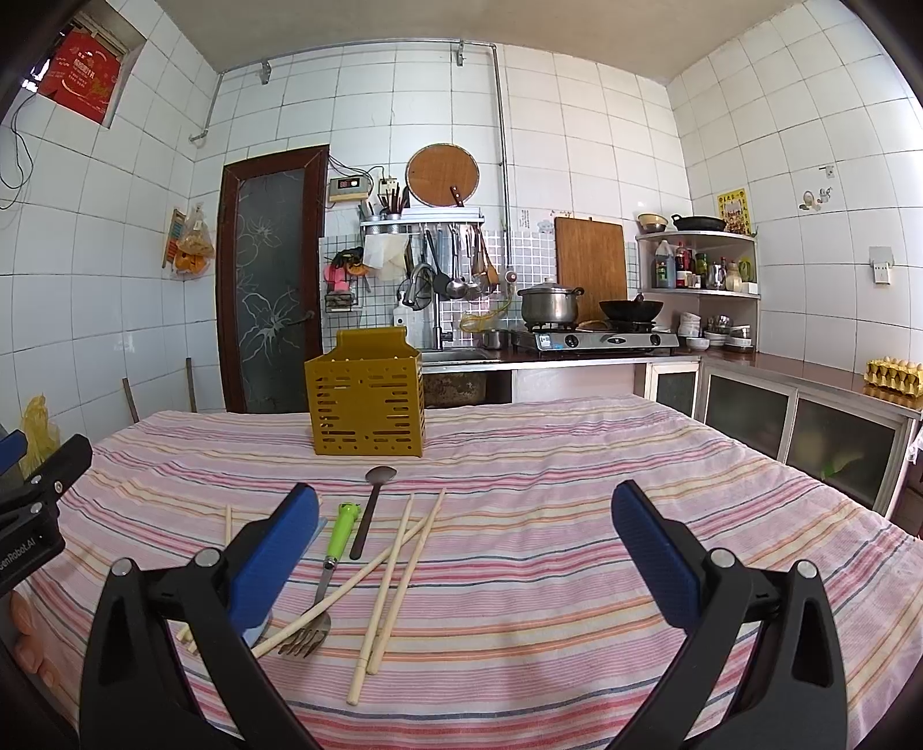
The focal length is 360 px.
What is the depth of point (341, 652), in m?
0.150
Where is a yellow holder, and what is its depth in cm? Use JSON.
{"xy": [363, 386], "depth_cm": 44.2}
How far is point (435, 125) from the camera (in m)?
1.551
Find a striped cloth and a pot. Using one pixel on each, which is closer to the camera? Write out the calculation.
Striped cloth: at (533, 636), depth ~ 16.4 cm
Pot: at (546, 303), depth ~ 138.6 cm
Compare the depths: 16.4 < 138.6
Answer: striped cloth
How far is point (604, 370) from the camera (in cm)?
133.2
